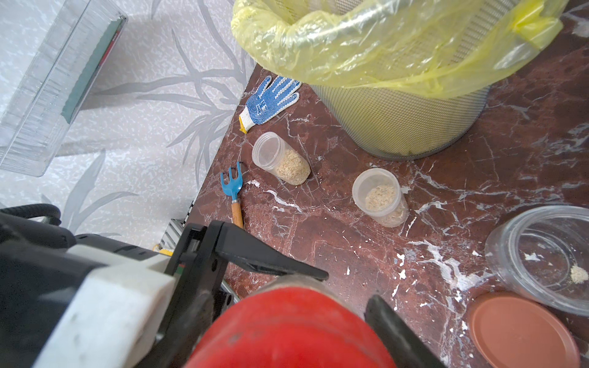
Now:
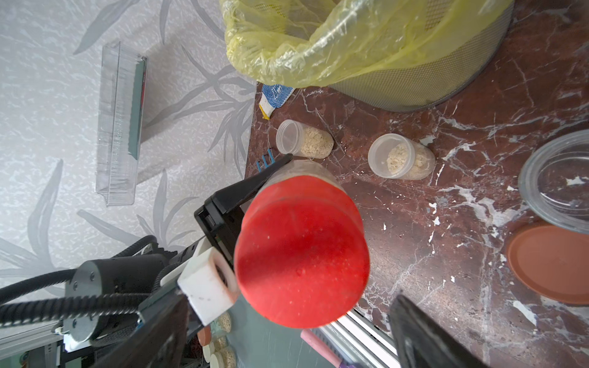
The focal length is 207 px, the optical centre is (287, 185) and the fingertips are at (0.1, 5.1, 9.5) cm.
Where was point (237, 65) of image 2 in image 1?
[242, 34]
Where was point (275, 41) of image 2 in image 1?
[291, 20]
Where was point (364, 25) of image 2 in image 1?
[415, 13]
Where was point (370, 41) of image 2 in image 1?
[407, 43]
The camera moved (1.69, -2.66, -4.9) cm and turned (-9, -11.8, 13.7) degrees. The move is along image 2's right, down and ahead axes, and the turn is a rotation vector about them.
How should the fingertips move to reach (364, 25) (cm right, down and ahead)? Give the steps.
In image 1: (415, 13)
Lens distortion: small
With the camera's turn undone = (415, 13) rotated by (9, 11.8, -13.7) degrees = (448, -133)
Parallax in y = -133 - 25 = -158 px
Pixels from centre = -133 - 185 = -318 px
Depth = (focal length × move down - pixels from centre × move ahead) / parallax = (207 × (-2.66) - (-318) × (-4.9)) / (-158) = (-550.62 - 1558.2) / (-158) = -2108.82 / (-158) = 13.3 cm
Right of the camera ≈ 5.0 cm
Down from the camera ≈ -9.6 cm
Offset = (right, down, depth) - fingertips = (5.0, -9.6, 13.3) - (0.1, 5.1, 9.5) = (4.9, -14.7, 3.8) cm
Between the fingers? no
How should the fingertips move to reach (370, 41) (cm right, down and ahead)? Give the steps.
In image 1: (407, 43)
Lens distortion: small
With the camera's turn undone = (407, 43) rotated by (9, 11.8, -13.7) degrees = (442, -81)
Parallax in y = -81 - 41 = -122 px
Pixels from centre = -81 - 185 = -266 px
Depth = (focal length × move down - pixels from centre × move ahead) / parallax = (207 × (-2.66) - (-266) × (-4.9)) / (-122) = (-550.62 - 1303.4) / (-122) = -1854.02 / (-122) = 15.2 cm
Right of the camera ≈ 6.1 cm
Down from the camera ≈ -9.9 cm
Offset = (right, down, depth) - fingertips = (6.1, -9.9, 15.2) - (0.1, 5.1, 9.5) = (6.0, -15.0, 5.7) cm
Between the fingers? no
